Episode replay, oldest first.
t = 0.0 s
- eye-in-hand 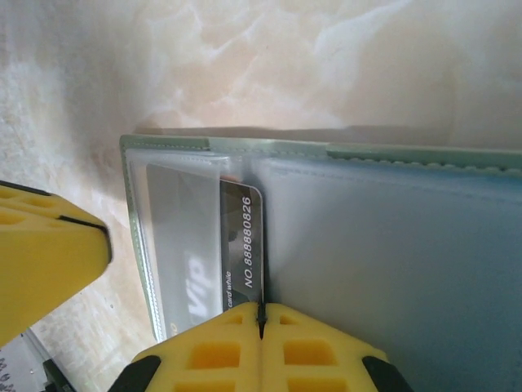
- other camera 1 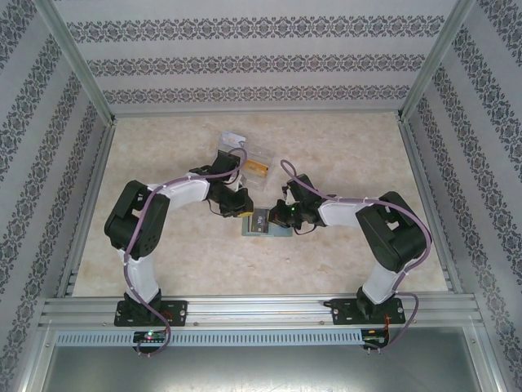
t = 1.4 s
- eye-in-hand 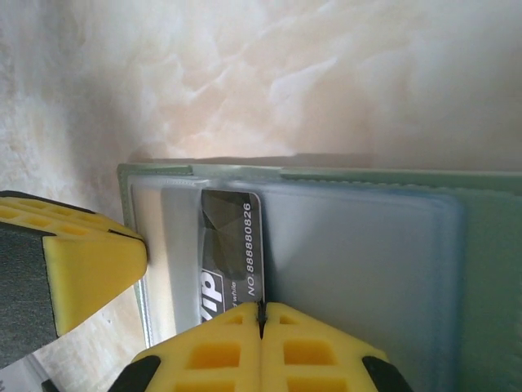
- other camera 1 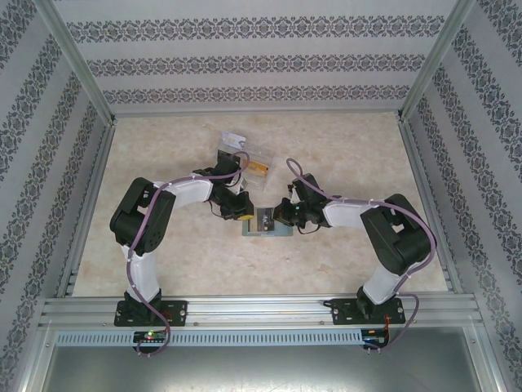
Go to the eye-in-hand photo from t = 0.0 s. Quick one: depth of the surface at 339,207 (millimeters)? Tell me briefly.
76 millimeters or so.

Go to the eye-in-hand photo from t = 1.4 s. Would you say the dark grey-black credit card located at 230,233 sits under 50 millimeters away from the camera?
no

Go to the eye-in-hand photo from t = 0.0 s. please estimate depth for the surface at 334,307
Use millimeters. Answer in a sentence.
The depth is 85 millimeters.

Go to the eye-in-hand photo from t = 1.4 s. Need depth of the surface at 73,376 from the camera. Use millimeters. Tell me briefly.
Estimated at 342 millimeters.

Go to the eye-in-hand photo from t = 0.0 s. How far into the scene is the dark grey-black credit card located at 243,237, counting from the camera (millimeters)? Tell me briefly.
98 millimeters or so.

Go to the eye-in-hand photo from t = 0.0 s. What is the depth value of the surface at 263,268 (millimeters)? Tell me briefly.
Close to 96 millimeters.

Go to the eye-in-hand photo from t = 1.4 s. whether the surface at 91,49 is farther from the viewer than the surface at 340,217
yes

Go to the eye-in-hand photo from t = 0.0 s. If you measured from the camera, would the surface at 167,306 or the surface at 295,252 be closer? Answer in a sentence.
I'd say the surface at 295,252.

